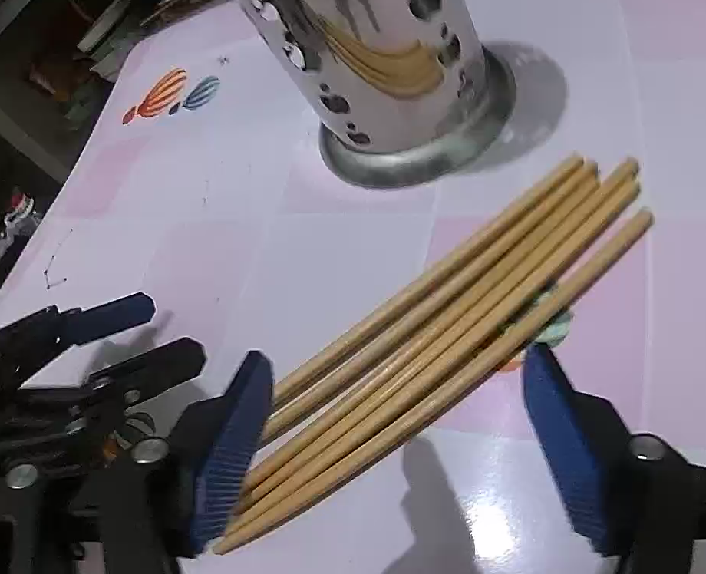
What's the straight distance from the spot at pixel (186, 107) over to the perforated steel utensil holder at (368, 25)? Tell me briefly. Roughly 11.5 in.
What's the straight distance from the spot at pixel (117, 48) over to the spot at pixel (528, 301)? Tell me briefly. Roughly 34.3 in.
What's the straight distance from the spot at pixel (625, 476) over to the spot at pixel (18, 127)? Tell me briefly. Roughly 49.0 in.
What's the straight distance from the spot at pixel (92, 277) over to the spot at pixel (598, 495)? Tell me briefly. Roughly 14.8 in.
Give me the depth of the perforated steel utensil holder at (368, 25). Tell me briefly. It's about 6.5 in away.
